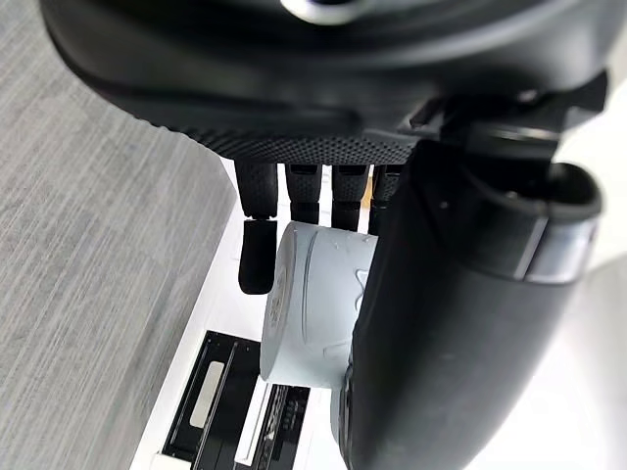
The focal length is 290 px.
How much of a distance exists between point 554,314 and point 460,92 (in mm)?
37

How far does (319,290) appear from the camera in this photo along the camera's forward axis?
106 mm

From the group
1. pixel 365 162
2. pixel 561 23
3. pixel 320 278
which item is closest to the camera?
pixel 561 23

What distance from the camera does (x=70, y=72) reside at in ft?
2.40

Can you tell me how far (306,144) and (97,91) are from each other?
44mm

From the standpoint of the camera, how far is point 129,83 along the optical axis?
4.9cm

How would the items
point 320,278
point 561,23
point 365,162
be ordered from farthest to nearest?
point 320,278 → point 365,162 → point 561,23

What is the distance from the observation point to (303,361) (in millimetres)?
103

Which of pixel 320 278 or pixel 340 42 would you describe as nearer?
pixel 340 42

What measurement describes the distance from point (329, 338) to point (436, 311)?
0.06 metres

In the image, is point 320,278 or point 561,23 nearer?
point 561,23

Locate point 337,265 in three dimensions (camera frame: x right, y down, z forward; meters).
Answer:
(0.004, 0.006, 0.110)

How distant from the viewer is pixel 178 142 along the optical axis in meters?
1.21

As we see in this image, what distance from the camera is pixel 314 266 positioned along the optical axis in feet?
0.36

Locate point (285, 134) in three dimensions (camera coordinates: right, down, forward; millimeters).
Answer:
(-10, -27, 68)

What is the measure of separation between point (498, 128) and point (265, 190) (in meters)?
0.09

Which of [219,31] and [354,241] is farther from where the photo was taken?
[354,241]

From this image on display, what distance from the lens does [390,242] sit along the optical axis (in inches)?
2.13

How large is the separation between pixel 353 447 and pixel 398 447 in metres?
0.01

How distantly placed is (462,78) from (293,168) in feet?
0.28

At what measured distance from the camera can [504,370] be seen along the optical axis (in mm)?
49

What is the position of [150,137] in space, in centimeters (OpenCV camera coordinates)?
(-63.4, -40.2, 104.8)

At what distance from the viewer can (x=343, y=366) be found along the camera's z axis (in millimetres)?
102
